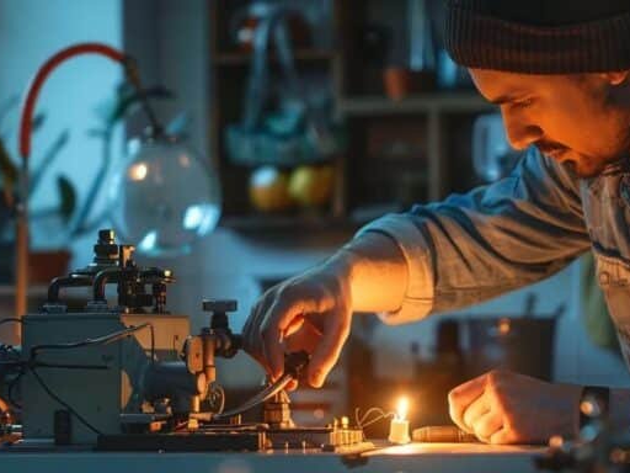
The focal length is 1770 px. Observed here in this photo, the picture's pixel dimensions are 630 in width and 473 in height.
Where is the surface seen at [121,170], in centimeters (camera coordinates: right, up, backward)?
(-45, 15, -419)

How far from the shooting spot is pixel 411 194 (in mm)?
5550

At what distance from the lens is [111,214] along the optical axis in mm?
4279

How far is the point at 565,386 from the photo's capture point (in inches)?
86.9

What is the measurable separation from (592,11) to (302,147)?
341 cm

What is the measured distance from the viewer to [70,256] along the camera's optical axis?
17.4 ft

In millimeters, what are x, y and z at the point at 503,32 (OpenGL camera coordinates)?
(228, 246, -2127)

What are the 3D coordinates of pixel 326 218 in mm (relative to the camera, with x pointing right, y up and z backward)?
(37, 56, -5567)

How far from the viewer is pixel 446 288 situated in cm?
271

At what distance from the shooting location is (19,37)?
552cm

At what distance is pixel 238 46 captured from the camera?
5.75m

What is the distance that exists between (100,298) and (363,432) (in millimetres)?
361

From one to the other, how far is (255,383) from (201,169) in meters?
0.73

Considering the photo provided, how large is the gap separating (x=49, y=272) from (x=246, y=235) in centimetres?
85

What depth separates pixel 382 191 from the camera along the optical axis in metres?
5.67

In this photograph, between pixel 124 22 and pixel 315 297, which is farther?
pixel 124 22

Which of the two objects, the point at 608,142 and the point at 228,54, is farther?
the point at 228,54

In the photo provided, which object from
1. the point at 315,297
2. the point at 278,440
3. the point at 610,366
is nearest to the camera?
the point at 278,440

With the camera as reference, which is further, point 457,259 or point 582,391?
point 457,259

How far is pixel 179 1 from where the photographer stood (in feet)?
19.4

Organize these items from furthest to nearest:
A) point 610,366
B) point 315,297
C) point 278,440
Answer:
point 610,366 > point 315,297 > point 278,440

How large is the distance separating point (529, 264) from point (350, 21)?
2979 millimetres

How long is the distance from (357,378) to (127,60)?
5.45 ft
